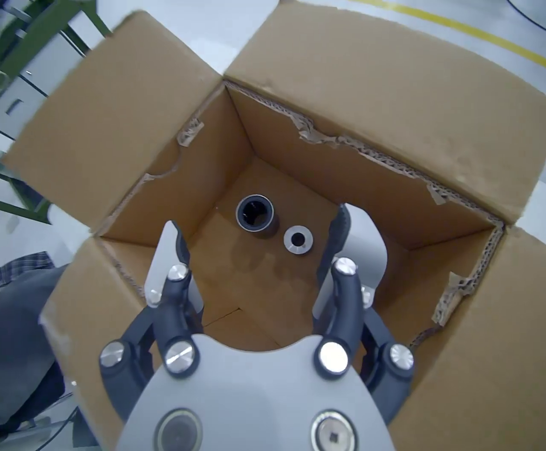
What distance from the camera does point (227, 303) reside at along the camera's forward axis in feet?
0.964

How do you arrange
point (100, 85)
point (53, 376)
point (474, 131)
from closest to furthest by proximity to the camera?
point (474, 131), point (100, 85), point (53, 376)

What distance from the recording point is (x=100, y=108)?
20.0 cm

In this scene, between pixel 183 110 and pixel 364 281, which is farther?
pixel 183 110

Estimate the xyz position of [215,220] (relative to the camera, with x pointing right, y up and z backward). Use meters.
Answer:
(-0.085, -0.006, -0.351)

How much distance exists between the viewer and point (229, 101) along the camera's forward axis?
9.73 inches

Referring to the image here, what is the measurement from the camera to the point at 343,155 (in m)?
0.196

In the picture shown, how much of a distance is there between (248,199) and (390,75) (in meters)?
0.198

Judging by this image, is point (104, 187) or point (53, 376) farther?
point (53, 376)

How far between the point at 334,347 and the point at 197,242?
1.048 ft

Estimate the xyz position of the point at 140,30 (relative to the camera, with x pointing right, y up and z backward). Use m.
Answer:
(-0.132, 0.199, -0.202)

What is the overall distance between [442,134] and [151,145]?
27.2 cm

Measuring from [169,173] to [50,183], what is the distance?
116 millimetres

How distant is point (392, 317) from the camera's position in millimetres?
199

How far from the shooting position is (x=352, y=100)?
0.578 ft

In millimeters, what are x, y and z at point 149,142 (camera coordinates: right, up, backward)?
(-123, 80, -215)

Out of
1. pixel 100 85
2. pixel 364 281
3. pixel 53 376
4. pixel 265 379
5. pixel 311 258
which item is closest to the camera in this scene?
pixel 265 379

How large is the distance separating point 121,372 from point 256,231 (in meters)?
0.203

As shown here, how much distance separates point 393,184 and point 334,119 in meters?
0.081

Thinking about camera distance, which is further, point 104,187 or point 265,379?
point 104,187

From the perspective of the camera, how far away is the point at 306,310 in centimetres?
28.5

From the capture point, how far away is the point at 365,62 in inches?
6.98

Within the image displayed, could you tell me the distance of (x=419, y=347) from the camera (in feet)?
0.461
